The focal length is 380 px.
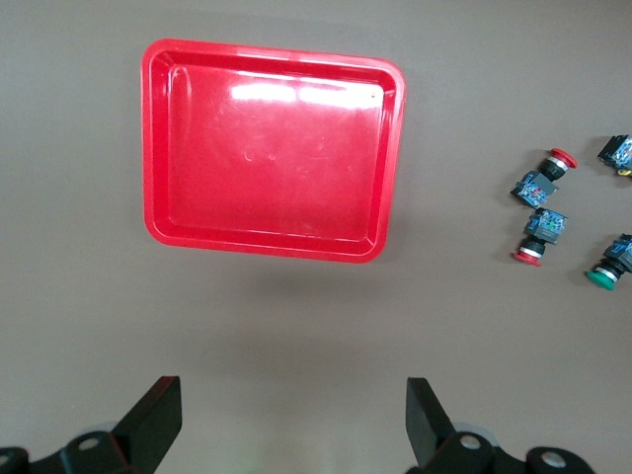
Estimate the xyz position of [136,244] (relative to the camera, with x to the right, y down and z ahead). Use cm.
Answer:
(-27.0, 0.5, 56.4)

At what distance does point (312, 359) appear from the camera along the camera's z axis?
1.990 feet

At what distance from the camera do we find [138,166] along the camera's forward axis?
53.5cm

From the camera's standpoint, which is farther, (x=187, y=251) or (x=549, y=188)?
(x=187, y=251)

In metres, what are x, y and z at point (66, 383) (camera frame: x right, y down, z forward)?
(-0.418, 0.236, 0.628)

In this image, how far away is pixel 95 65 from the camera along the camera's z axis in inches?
19.80

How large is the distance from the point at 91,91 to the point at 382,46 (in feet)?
1.287

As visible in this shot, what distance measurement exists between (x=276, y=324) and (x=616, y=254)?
1.641ft

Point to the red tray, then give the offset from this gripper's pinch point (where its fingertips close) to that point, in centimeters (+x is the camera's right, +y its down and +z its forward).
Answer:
(156, 137), offset (-20.4, -19.9, 33.8)

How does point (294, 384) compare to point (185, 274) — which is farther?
point (294, 384)

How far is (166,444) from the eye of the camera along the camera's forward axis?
13.7cm

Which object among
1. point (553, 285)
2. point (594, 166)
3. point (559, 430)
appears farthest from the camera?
point (559, 430)

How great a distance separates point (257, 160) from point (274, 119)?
0.193ft

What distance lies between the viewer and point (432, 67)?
49.4 centimetres

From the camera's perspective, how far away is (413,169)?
1.733ft

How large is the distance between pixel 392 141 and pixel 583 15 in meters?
0.283

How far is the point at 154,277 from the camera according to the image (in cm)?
57.7

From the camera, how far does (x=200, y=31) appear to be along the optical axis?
49.0 cm
